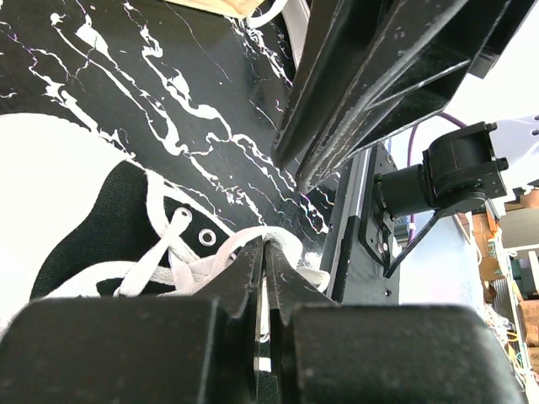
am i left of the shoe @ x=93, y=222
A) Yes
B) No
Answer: B
